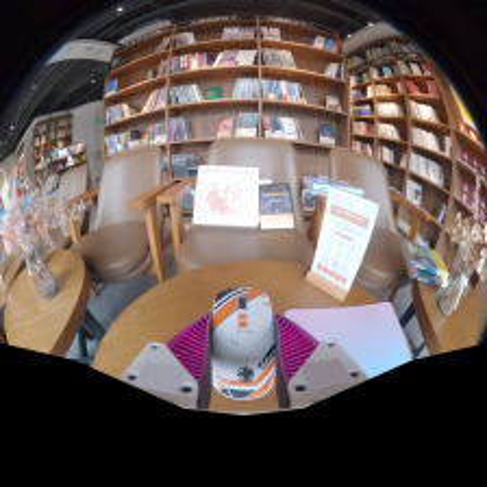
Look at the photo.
Work out whether the sign stand or the white mouse is the more distant one.
the sign stand
How wide is the white display board from the gripper's point of view?
0.285m
distance the pale lilac mouse mat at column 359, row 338 and the round wooden table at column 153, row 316
0.386m
Which lies at a shorter distance from the camera: the white display board or the round wooden table?
the round wooden table
